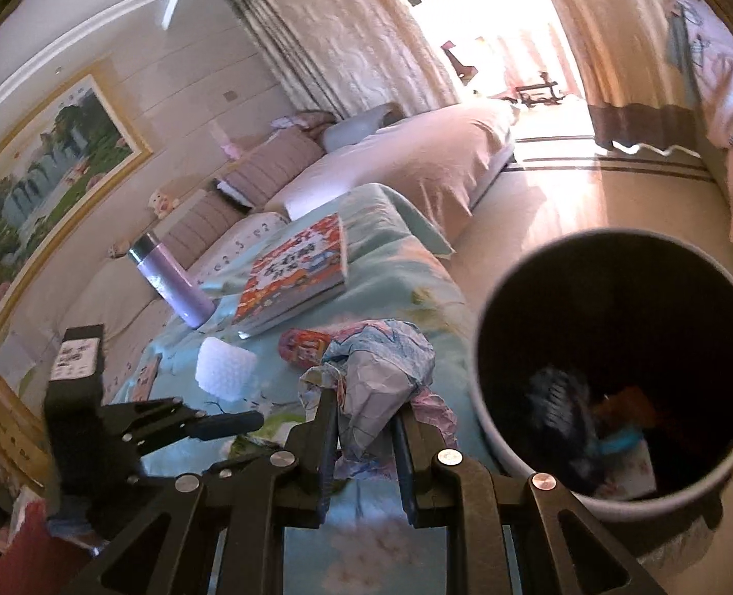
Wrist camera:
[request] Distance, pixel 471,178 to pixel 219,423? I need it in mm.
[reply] about 1215 mm
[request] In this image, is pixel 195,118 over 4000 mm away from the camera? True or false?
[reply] false
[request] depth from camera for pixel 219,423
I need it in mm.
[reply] about 198 mm
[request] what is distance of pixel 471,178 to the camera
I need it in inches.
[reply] about 44.9 in
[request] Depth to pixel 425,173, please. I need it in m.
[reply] about 1.002 m
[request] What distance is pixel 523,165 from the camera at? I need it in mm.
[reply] about 1444 mm
